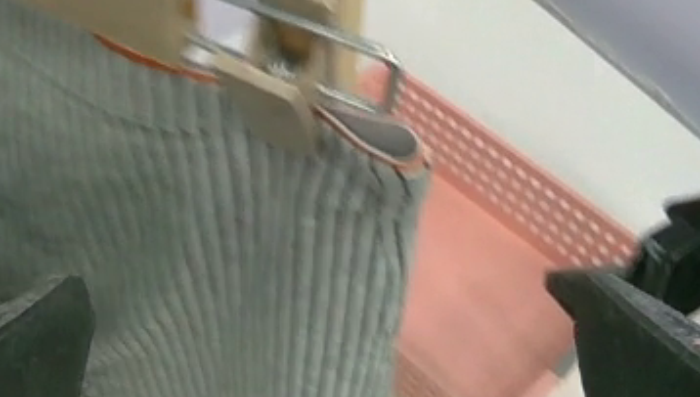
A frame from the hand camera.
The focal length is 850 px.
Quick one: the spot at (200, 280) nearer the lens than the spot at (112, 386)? Yep.
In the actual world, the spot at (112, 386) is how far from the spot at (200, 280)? 9.8 cm.
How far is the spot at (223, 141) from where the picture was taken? 26.0 cm.
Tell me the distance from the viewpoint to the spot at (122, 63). 24.8 cm.
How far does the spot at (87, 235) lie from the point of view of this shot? 30.3 cm.
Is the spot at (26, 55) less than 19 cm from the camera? Nope.
